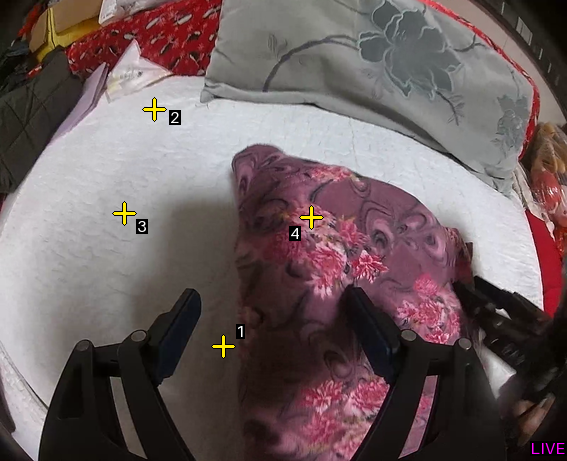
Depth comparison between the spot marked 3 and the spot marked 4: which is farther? The spot marked 3.
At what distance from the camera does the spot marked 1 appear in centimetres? ~12.7 centimeters.
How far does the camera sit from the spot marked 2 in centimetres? ~26.1 centimeters.
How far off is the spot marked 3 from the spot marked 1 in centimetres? ~14.5 centimeters.
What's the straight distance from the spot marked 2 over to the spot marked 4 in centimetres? ~30.7 centimeters.
